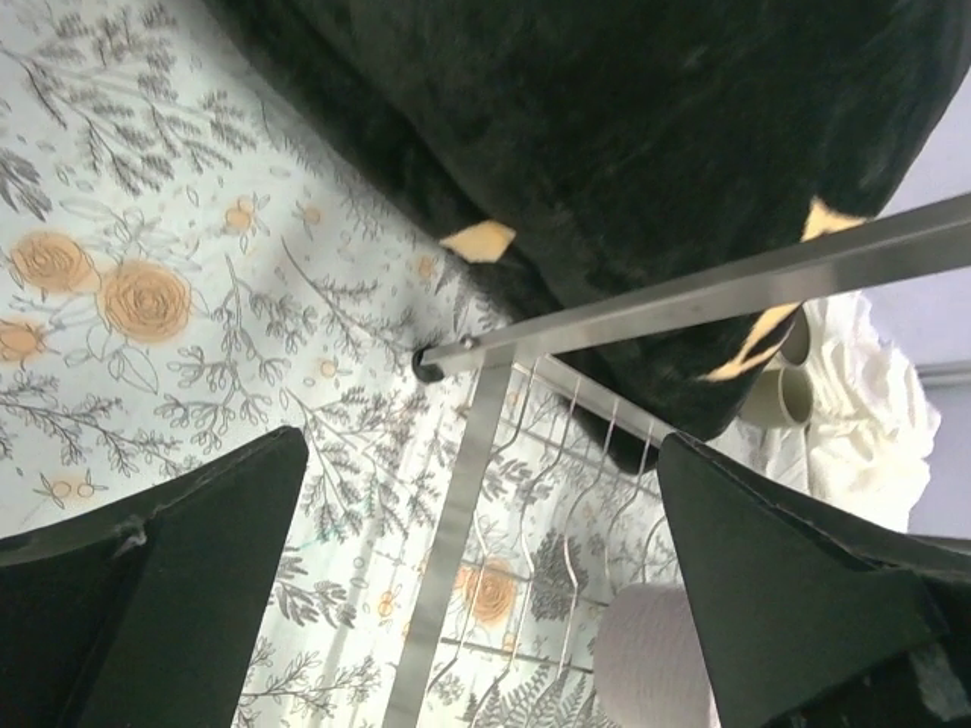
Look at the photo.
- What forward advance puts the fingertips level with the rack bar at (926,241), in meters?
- 0.036 meters along the approach axis.
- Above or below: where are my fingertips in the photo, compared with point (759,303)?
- In the photo, the fingertips are below point (759,303).
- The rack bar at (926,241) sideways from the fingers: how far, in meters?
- Around 0.112 meters right.
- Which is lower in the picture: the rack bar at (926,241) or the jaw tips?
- In the picture, the jaw tips appear lower than the rack bar at (926,241).
